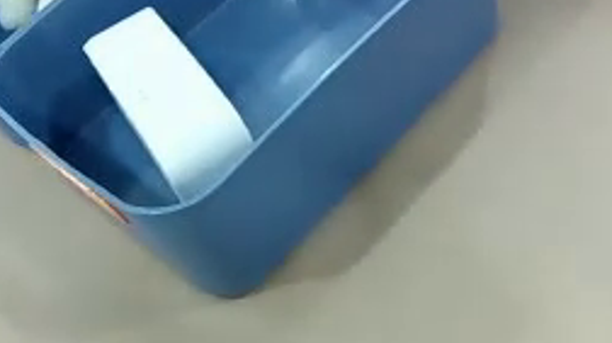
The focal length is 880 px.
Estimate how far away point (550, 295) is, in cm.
42.6
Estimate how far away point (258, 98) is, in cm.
55.3
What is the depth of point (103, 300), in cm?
50.7
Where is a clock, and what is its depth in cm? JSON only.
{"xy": [171, 103], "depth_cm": 45.8}
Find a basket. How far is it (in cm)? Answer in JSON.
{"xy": [324, 122], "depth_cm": 43.7}
